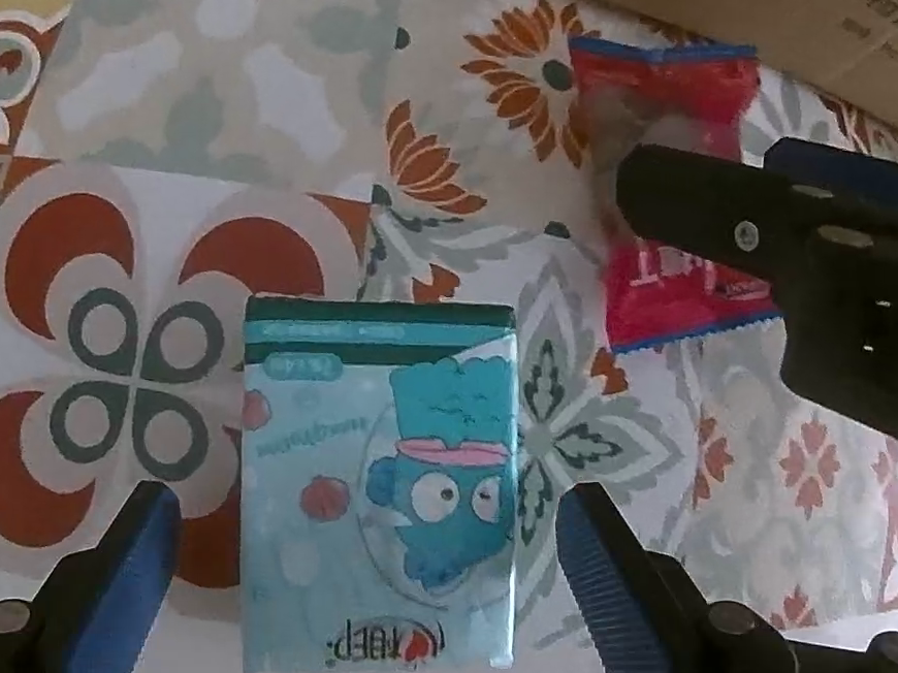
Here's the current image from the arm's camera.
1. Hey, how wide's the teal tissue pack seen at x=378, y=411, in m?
0.050
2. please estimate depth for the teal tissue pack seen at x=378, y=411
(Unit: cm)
11.3
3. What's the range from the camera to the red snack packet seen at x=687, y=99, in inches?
5.4
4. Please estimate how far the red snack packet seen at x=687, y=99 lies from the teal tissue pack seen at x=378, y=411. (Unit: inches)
4.3
